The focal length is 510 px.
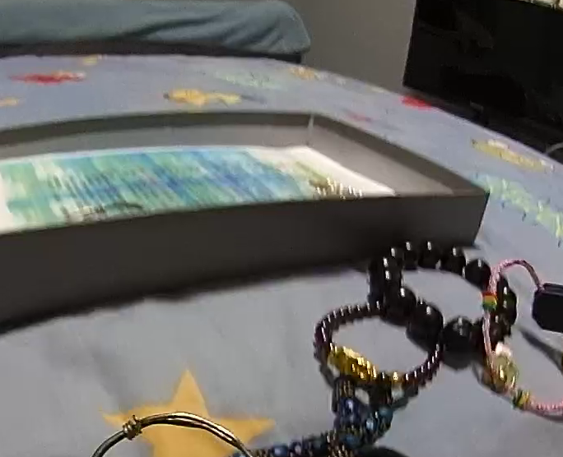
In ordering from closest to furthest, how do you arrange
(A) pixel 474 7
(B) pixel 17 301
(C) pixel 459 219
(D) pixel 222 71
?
(B) pixel 17 301
(C) pixel 459 219
(D) pixel 222 71
(A) pixel 474 7

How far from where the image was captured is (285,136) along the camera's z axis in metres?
0.434

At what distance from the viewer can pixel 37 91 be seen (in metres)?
0.626

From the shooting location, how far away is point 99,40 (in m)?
1.126

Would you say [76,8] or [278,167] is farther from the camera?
[76,8]

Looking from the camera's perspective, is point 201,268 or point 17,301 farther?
point 201,268

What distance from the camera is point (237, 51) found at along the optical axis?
4.327 feet

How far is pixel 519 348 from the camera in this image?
21.5cm

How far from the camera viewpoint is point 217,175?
0.345 metres

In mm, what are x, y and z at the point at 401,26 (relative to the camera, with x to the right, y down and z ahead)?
(550, -908, 2086)

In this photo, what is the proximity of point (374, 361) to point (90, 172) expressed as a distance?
22.7 centimetres

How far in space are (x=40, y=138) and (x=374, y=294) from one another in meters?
0.245

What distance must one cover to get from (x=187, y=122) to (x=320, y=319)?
232 millimetres

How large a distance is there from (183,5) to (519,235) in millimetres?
1170

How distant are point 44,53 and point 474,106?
133.4cm

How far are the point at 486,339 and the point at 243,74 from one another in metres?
0.871

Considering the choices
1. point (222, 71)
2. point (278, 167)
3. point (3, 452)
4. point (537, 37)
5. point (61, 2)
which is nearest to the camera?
point (3, 452)

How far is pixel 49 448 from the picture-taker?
0.119 m

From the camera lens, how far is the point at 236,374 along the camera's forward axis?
163mm

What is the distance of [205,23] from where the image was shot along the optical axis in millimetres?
1265

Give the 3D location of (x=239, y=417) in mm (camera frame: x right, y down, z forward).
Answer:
(-12, 58, 147)

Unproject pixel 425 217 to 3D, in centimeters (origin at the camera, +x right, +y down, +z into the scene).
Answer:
(8.0, -0.9, 27.4)

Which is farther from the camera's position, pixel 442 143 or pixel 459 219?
pixel 442 143
